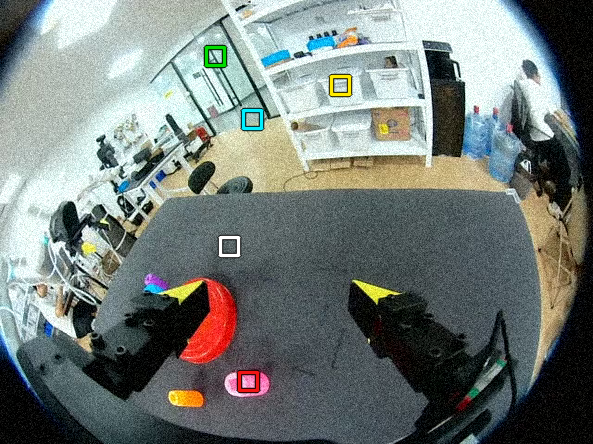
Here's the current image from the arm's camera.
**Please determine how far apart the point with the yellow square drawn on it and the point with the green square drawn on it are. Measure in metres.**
3.27m.

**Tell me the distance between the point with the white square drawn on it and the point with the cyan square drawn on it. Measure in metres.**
3.69m.

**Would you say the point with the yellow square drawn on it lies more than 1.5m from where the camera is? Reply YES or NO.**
NO.

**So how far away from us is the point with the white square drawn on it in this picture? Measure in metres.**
0.41m.

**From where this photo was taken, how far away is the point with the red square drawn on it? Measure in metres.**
0.17m.

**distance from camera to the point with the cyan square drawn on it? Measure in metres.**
3.48m.

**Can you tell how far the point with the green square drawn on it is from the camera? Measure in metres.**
2.67m.

